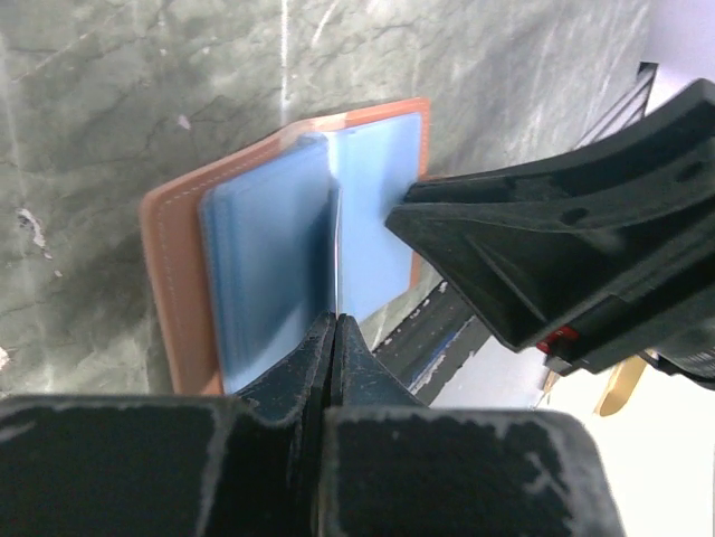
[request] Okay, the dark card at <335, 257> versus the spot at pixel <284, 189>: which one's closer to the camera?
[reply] The spot at pixel <284, 189>.
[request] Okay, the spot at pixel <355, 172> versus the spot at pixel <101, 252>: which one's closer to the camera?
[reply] The spot at pixel <101, 252>.
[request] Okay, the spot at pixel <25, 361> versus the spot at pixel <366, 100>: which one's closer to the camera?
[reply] The spot at pixel <25, 361>.
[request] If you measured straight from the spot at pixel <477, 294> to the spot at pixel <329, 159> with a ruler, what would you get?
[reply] 85 millimetres.
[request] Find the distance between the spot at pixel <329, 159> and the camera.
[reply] 168 millimetres.
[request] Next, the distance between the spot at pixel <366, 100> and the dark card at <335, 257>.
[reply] 66 millimetres.
